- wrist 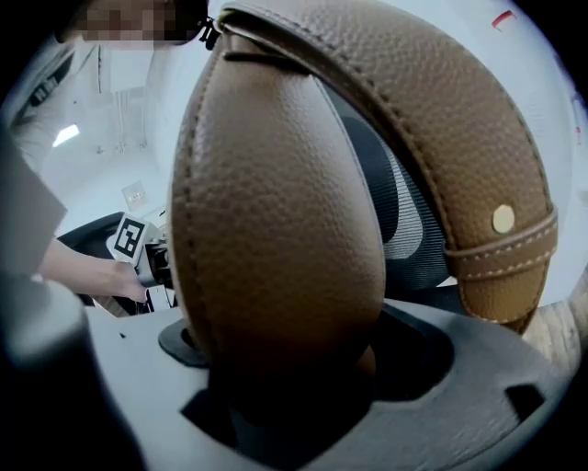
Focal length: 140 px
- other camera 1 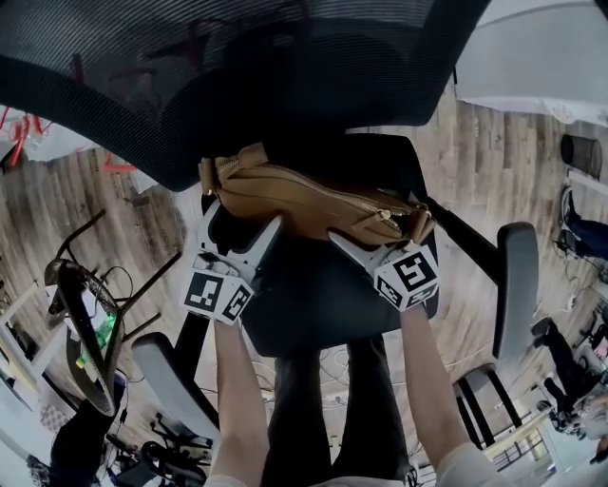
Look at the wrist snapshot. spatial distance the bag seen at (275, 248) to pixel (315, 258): 2.1cm
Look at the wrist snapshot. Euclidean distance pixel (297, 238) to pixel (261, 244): 1.6cm
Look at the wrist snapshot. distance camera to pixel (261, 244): 5.9cm
